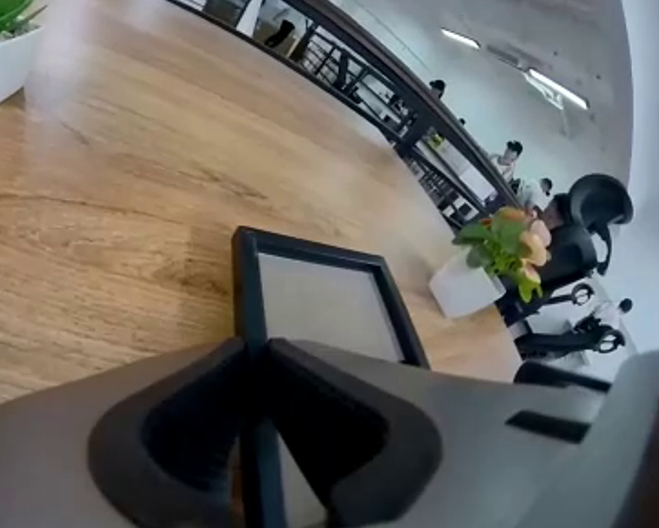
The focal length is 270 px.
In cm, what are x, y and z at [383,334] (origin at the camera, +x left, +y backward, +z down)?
(-3.0, -15.9, 3.9)

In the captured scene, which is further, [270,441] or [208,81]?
[208,81]

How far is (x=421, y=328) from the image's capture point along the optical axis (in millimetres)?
280

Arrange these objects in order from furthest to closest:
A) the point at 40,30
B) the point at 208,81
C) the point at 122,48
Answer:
the point at 208,81 → the point at 122,48 → the point at 40,30

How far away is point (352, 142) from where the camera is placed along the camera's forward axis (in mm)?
520

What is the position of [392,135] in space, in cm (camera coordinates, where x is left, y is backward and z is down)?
(-28.4, -109.8, -52.3)

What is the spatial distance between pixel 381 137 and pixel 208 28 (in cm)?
59.7

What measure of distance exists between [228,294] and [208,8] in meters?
5.870

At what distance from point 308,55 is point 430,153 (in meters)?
3.744

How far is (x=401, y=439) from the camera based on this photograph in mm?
57

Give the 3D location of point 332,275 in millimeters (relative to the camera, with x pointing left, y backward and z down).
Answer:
(-2, -156, 7)

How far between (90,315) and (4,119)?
13.6 cm

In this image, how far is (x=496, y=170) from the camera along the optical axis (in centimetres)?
144.8

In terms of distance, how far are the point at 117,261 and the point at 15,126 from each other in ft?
0.363

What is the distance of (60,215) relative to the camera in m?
0.088

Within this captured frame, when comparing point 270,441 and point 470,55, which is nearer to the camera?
point 270,441

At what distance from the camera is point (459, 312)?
33.2 centimetres

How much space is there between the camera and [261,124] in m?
0.290

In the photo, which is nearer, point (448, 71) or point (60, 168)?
point (60, 168)

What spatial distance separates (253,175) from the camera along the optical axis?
221 mm

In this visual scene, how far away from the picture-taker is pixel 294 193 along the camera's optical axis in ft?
0.818

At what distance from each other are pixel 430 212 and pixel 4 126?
0.691m

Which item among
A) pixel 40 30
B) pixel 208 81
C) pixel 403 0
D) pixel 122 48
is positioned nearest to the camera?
pixel 40 30
